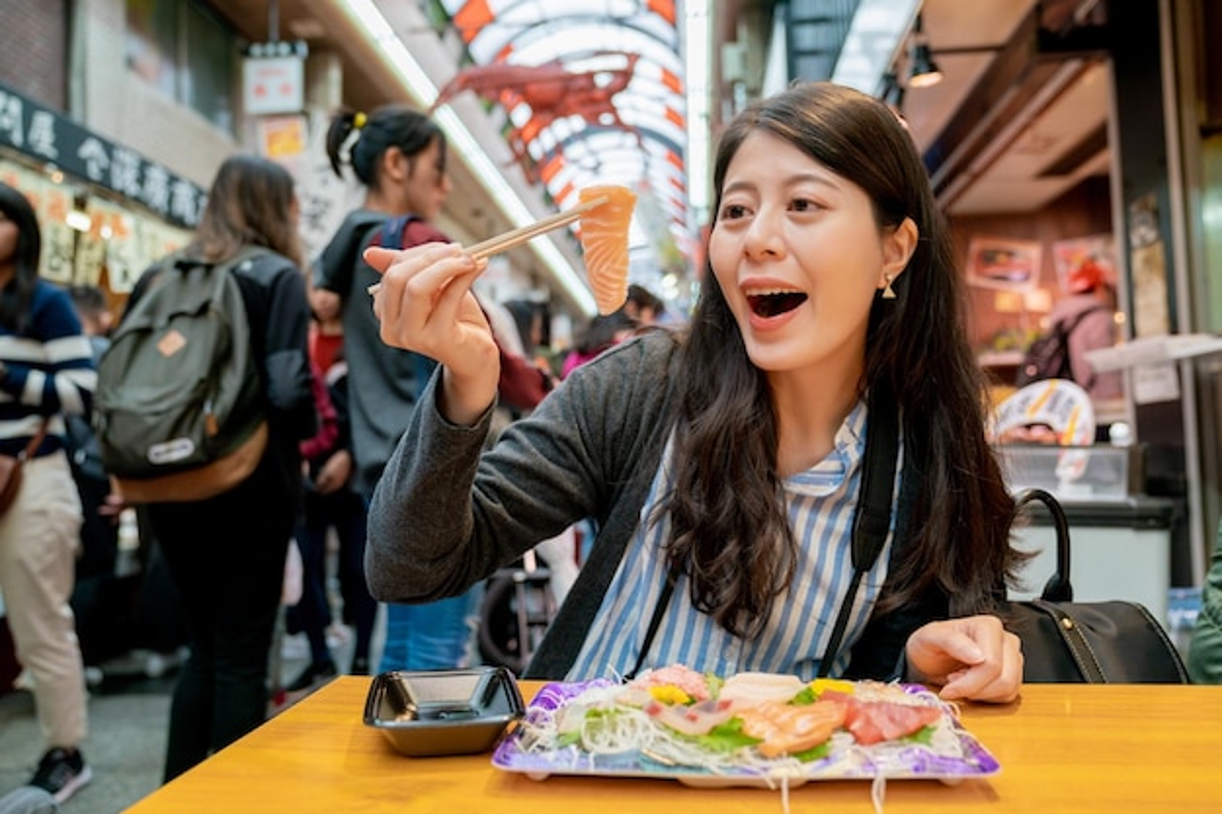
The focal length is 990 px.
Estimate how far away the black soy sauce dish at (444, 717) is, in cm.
96.6
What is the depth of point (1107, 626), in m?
1.320
